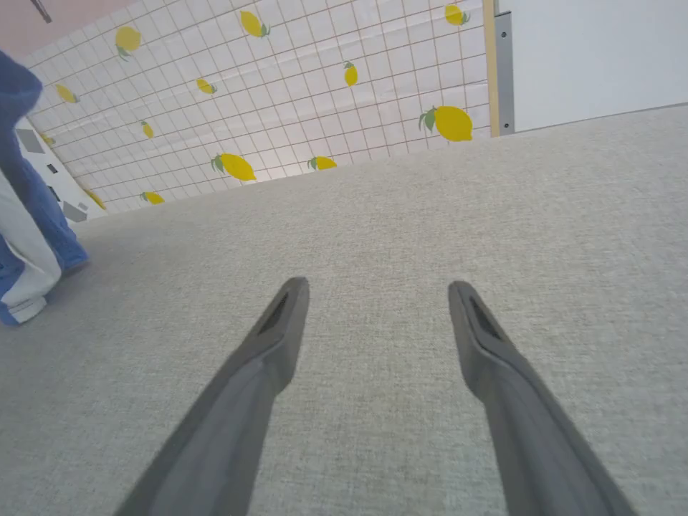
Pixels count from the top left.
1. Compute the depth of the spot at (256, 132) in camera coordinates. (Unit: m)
Roughly 0.908 metres.
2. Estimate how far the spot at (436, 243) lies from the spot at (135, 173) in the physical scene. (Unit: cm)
That's roughly 111.8 centimetres.
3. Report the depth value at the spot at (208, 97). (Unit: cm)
Roughly 87.4 centimetres from the viewpoint.
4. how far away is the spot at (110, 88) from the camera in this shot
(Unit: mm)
911 millimetres or so.
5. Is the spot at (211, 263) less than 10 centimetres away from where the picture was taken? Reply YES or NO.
NO
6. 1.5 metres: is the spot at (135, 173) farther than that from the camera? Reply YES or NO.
NO
